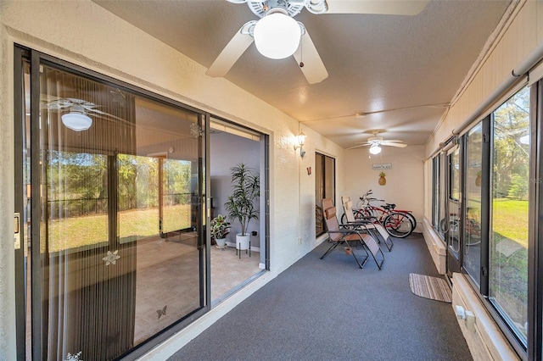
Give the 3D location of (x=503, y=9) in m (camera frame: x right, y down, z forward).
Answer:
(1.41, -1.04, 1.41)

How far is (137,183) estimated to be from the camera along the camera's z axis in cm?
177

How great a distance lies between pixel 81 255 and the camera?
4.71 feet

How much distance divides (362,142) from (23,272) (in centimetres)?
646

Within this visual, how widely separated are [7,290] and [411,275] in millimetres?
4112

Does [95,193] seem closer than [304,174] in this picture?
Yes

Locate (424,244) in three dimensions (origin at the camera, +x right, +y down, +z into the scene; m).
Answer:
(3.42, 1.43, 5.17)

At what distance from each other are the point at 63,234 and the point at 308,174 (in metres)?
3.81

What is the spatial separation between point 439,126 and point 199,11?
174 inches

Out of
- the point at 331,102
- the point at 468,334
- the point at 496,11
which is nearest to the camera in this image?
the point at 496,11

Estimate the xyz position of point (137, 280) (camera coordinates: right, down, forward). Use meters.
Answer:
(-1.01, 0.75, 1.74)

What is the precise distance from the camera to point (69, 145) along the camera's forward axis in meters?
1.39

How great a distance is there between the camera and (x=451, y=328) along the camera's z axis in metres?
2.17

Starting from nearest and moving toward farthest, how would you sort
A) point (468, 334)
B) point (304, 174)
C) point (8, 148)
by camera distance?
1. point (8, 148)
2. point (468, 334)
3. point (304, 174)

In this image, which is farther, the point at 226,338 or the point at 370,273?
the point at 370,273

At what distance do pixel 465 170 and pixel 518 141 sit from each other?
1.29 meters

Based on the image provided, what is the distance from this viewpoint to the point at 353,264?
386 centimetres

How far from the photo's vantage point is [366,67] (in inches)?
86.2

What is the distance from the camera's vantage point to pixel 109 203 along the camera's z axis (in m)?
1.58

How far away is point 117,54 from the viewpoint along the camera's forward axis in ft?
5.05

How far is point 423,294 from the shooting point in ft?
9.21

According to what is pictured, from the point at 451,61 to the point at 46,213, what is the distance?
10.6 feet

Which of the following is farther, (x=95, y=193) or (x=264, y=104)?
(x=264, y=104)
